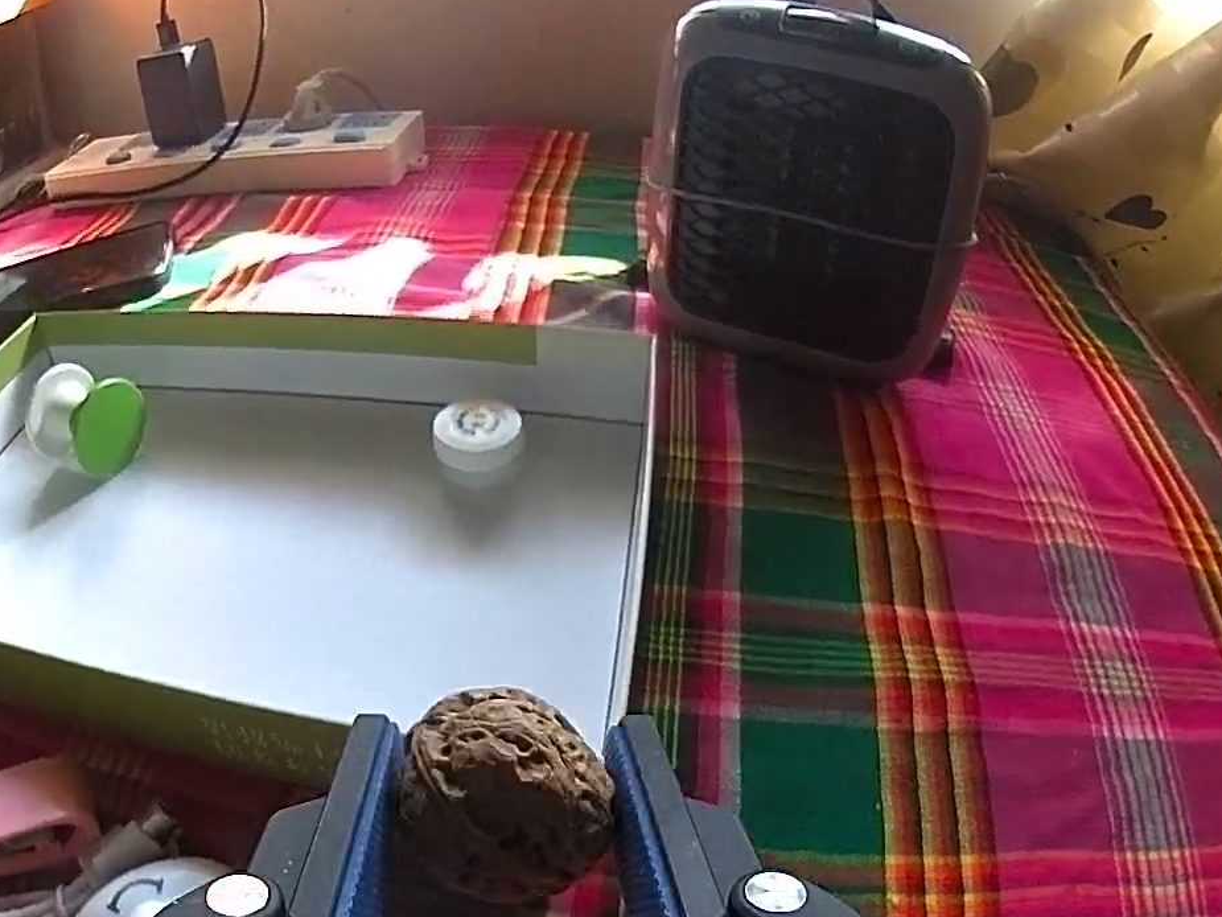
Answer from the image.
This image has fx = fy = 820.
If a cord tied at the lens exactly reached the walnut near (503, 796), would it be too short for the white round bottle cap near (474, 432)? Yes
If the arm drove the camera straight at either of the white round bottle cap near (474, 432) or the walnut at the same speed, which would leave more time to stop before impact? The white round bottle cap
